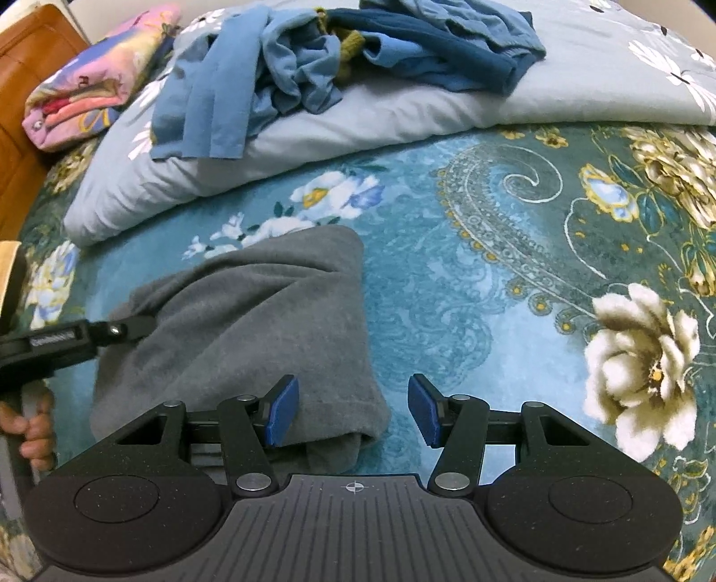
Prompt: Of the point at (144, 92) and the point at (170, 230), which is a longer way from the camera?
Response: point at (144, 92)

Prompt: Which is more close to camera, the point at (621, 329) or the point at (159, 155)?
Response: point at (621, 329)

Prompt: what is distance of the point at (500, 278) to the camera
Use metres.
Response: 0.276

Prompt: Depth estimate for the point at (160, 125), please. Use metres.
Response: 0.335

Prompt: How far back from the lens is the point at (312, 64)? Use metres.
Response: 0.304

Prompt: Estimate the real-world distance between the point at (144, 92) and the point at (159, 155). Use metres.
Response: 0.399

